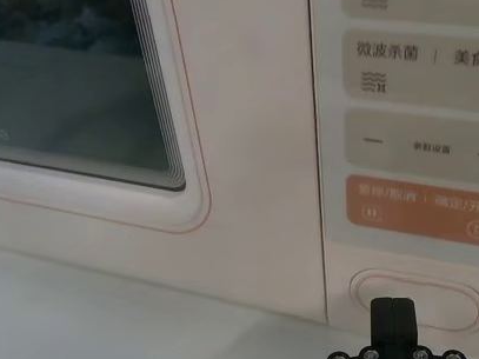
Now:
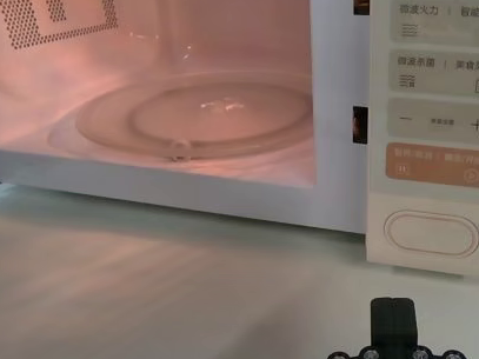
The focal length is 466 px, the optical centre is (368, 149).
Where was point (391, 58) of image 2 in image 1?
[345, 43]
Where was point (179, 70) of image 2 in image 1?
hidden
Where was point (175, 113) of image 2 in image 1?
hidden
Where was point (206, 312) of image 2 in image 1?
out of view
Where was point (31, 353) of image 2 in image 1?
out of view
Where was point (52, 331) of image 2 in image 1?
out of view
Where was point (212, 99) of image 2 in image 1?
hidden
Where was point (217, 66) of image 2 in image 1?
hidden
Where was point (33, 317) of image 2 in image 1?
out of view
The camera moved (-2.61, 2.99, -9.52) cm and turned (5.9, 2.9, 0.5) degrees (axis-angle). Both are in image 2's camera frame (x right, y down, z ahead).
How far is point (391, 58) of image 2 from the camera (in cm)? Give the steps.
In image 1: (345, 43)
Lens distortion: small
With the camera's turn undone = (345, 43) rotated by (-5.9, -2.9, -0.5) degrees = (321, 92)
Disparity in x = 321 - 391 = -70 px
Pixels from centre = 321 - 368 = -47 px
Depth = (focal length * move right - pixels from centre * move ahead) / disparity = (466 * (-2.61) - (-47) * (-9.52)) / (-70) = (-1216.26 - 447.44) / (-70) = -1663.7 / (-70) = 23.8 cm
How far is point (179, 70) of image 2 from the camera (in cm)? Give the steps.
In image 1: hidden, so can't triangulate
Depth: about 56.3 cm
